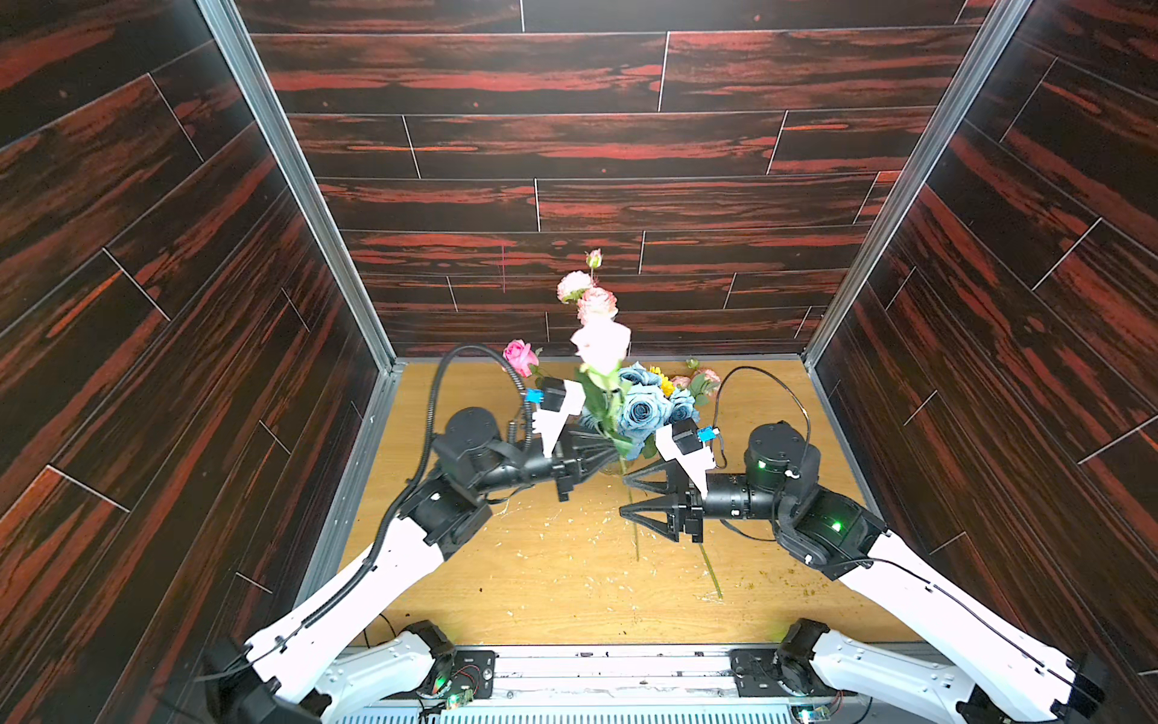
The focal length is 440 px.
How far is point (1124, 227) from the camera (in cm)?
53.6
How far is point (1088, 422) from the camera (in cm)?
57.5
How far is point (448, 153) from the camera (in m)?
0.835
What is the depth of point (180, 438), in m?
0.618
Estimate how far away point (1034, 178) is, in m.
0.639
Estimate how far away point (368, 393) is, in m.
1.204
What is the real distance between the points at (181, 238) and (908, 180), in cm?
124.1
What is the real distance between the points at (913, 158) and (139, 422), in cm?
132.1
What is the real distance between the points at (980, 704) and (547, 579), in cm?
62.5
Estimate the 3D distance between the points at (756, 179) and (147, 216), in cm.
96.8
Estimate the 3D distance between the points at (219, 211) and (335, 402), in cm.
44.1
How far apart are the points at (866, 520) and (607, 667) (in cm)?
51.7
